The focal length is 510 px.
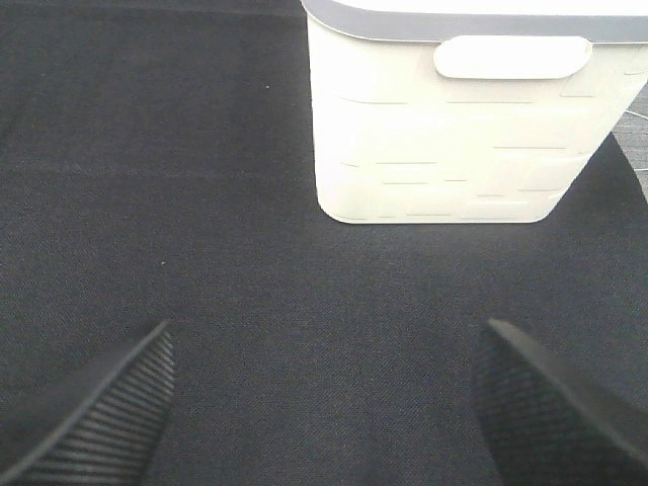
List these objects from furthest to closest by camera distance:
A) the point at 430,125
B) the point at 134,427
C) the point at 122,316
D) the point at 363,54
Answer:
the point at 122,316, the point at 430,125, the point at 363,54, the point at 134,427

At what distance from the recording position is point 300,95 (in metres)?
0.567

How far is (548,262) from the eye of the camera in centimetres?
44.0

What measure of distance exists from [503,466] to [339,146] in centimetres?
28.6

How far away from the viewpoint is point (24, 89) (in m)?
0.555

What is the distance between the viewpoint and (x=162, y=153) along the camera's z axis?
0.503 metres

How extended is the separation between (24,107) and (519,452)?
0.588 metres

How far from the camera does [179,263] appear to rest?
42.5 centimetres

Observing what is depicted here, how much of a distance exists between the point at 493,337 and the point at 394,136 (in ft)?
0.861

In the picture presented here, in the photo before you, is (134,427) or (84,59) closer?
(134,427)

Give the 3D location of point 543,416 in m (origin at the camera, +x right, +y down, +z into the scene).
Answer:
(0.037, 0.033, 0.087)

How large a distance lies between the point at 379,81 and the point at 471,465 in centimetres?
25.6

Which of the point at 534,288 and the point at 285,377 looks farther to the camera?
the point at 534,288

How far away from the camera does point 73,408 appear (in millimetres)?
78

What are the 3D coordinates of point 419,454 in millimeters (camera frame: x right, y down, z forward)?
(64, 153, 341)

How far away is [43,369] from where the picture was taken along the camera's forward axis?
36.7 centimetres

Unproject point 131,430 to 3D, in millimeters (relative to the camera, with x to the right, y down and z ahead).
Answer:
(-34, 37, 91)

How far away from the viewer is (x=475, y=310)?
0.409 meters

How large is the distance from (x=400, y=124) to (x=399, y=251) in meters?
0.135

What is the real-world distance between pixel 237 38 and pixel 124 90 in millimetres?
156

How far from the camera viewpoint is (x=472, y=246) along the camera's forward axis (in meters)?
0.447

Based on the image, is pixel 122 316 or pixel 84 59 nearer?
pixel 122 316

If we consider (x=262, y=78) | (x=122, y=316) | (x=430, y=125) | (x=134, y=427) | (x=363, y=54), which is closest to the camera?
(x=134, y=427)
